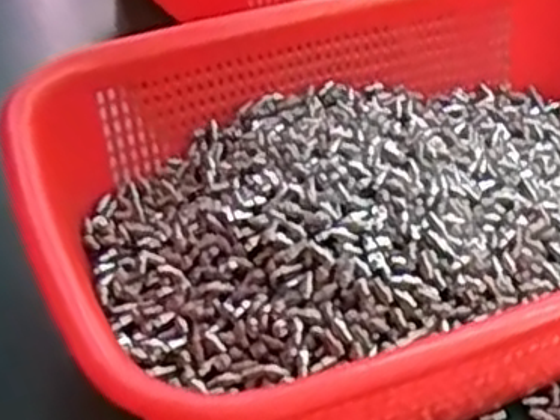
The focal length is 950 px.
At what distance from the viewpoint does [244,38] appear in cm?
42.4

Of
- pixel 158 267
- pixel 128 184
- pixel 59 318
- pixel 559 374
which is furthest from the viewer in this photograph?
pixel 128 184

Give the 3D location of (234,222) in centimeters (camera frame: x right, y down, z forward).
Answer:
(-1.7, 0.4, 36.2)

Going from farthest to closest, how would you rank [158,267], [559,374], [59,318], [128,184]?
1. [128,184]
2. [158,267]
3. [559,374]
4. [59,318]

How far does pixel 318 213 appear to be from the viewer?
0.35 meters

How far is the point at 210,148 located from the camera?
16.67 inches

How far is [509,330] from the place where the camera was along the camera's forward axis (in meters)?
0.28

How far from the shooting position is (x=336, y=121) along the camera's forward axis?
1.337 ft

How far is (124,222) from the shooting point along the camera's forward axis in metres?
0.41

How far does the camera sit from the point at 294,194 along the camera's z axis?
35.6cm

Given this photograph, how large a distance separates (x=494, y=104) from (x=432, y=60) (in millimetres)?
38

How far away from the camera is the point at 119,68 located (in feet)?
1.33

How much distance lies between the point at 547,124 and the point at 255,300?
0.632 ft

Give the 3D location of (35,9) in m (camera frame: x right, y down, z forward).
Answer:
(-0.159, -0.132, 0.644)

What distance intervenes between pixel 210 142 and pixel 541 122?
0.16 metres

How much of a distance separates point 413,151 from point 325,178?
4.8cm

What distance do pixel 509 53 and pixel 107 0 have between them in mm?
293

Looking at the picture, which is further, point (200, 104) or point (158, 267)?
point (200, 104)

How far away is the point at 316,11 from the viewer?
0.43 meters

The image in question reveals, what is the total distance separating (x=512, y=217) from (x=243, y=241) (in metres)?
0.11

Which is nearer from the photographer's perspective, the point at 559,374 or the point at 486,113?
the point at 559,374

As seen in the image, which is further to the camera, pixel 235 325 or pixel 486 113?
pixel 486 113

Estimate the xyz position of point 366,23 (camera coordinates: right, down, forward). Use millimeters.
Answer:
(41, -87, 440)
